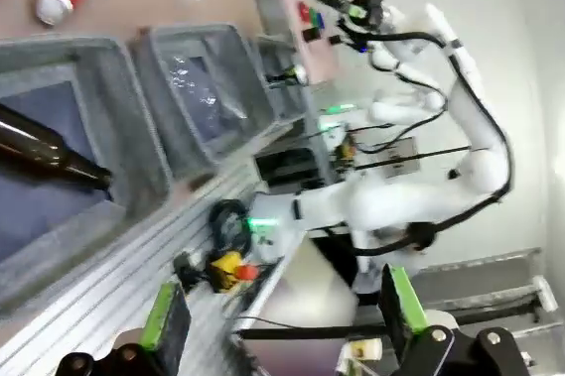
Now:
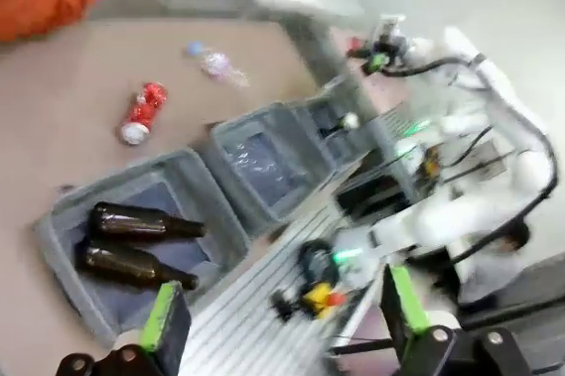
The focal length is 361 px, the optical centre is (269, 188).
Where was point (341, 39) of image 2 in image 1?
out of view
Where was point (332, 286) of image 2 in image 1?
[242, 256]
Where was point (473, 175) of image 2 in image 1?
[387, 167]
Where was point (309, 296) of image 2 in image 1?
[219, 264]
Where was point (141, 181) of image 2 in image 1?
[42, 73]
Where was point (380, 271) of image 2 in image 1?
[292, 248]
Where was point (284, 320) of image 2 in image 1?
[186, 289]
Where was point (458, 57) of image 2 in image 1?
[434, 35]
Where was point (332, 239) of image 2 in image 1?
[248, 203]
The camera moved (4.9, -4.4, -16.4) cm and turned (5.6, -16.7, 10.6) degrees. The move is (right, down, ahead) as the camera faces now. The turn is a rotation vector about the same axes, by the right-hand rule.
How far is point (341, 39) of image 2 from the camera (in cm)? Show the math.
Match in image 1: out of view, so can't triangulate
Estimated depth: about 213.5 cm
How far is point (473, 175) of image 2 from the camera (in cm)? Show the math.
Match in image 1: (387, 167)
Lens distortion: too large to triangulate
Estimated depth: about 283.8 cm
